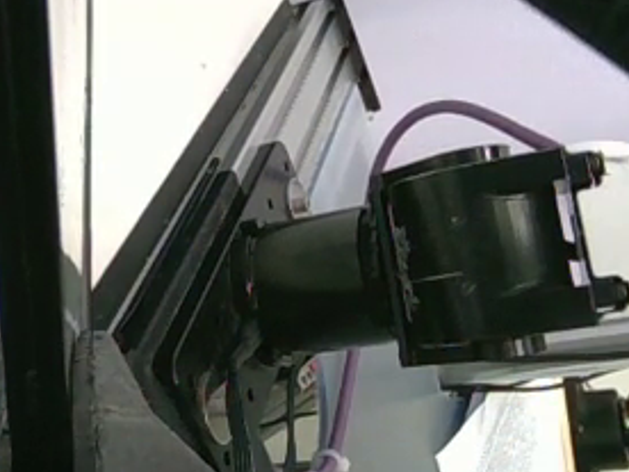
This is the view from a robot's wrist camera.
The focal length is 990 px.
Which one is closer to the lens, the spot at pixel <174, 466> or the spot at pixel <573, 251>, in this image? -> Looks like the spot at pixel <174, 466>.
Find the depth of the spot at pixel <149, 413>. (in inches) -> 4.2 inches or so.
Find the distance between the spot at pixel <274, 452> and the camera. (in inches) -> Maybe 18.3 inches.
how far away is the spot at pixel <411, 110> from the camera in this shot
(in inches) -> Around 29.1 inches.
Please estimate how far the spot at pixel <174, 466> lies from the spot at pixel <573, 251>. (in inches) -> Around 12.3 inches.
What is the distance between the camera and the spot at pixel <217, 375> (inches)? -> I'd say 16.1 inches.
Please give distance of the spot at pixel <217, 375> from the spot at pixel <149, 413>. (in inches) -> About 12.0 inches.
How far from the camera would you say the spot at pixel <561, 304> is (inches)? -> I'd estimate 15.0 inches.
